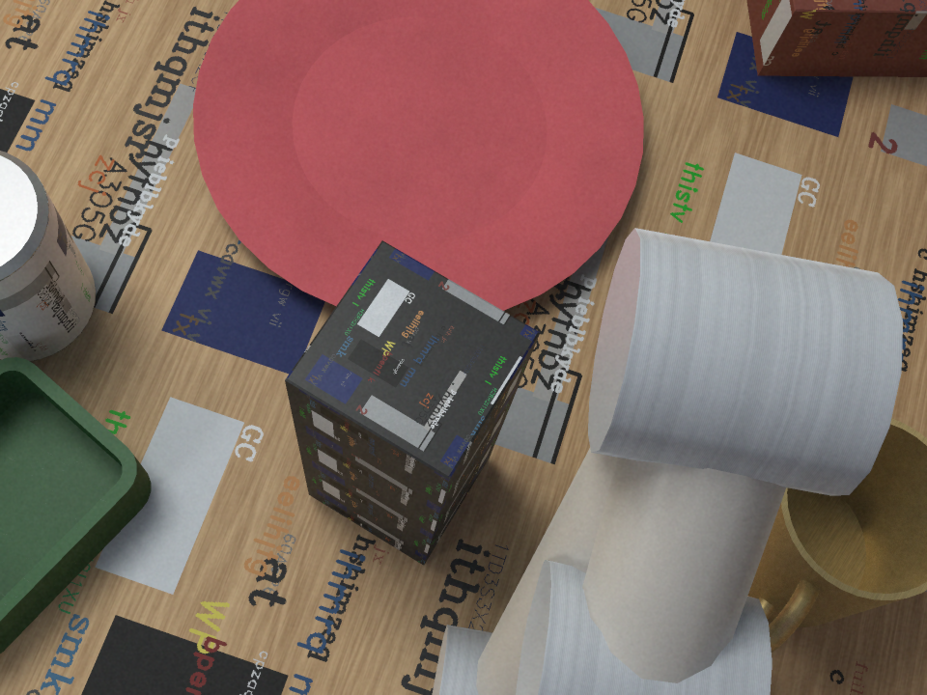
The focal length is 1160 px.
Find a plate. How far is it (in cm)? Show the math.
Location: (419, 138)
Edge pixels: (197, 155), (641, 155)
Apparent span = 641 − 197 = 444 px
True span ≈ 25.7 cm
Distance from the camera = focal length × true span / apparent span = 1160 × 25.7 / 444 = 67.1 cm
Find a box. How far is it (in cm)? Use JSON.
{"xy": [405, 399], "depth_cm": 43.4}
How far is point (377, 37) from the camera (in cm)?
71.3
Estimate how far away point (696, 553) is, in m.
0.366
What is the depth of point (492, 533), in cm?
62.0
